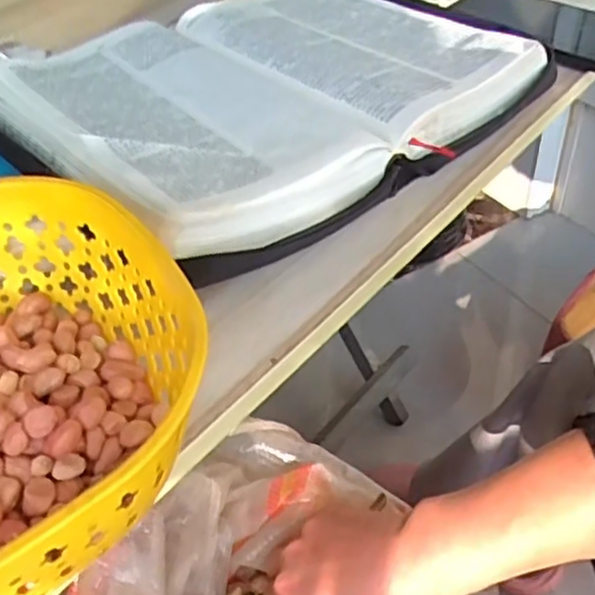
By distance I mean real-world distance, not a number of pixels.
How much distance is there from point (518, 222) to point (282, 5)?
0.77 m

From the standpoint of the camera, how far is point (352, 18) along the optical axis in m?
0.53

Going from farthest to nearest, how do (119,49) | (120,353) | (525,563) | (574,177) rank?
1. (574,177)
2. (119,49)
3. (525,563)
4. (120,353)

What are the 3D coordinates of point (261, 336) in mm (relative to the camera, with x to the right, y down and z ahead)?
(-18, 20, 339)

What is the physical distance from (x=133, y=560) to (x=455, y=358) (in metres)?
0.97

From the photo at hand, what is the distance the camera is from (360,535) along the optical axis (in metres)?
0.38

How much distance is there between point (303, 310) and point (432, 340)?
0.89m

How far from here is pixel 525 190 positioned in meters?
1.15

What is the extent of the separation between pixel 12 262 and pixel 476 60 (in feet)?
1.06

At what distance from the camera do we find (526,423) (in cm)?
52.0

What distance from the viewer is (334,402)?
1.09 meters

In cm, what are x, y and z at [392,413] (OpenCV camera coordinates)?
(12.7, 15.5, 88.3)

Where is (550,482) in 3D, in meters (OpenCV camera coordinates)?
(0.136, 0.100, 0.351)

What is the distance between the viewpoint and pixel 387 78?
0.43 m

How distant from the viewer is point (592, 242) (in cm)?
113.9

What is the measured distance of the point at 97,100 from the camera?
1.424ft

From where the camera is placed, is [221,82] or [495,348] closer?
[221,82]

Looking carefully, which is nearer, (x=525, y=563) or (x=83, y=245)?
(x=83, y=245)

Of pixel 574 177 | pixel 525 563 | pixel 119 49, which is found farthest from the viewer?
pixel 574 177

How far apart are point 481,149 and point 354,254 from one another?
12.1 centimetres

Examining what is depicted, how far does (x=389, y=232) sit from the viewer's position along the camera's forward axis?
392 mm

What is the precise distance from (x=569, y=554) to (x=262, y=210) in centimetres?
24.6

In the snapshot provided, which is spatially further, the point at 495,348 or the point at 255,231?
the point at 495,348
